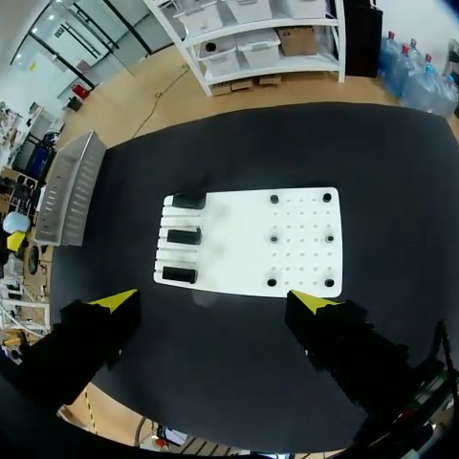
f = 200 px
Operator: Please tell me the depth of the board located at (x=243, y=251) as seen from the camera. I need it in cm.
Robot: Approx. 29.1 cm
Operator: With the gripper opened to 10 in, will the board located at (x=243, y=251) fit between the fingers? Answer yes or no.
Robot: Yes
